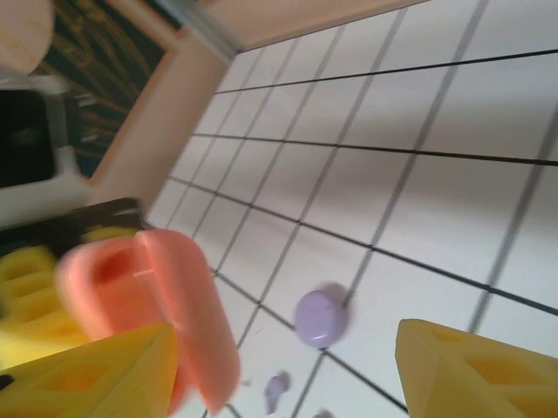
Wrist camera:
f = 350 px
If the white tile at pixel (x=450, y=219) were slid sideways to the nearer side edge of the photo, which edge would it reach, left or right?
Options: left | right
right

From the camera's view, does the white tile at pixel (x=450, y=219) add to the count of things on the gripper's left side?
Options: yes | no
no

